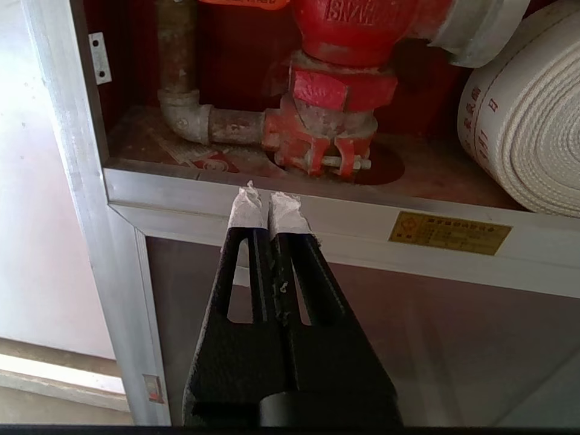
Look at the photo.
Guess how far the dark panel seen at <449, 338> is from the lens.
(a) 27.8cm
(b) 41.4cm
(b)
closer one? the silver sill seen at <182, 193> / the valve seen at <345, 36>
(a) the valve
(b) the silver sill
(a)
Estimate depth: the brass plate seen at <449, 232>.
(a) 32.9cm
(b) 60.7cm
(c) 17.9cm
(a)
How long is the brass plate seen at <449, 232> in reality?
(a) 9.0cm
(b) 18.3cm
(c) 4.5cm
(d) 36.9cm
(a)
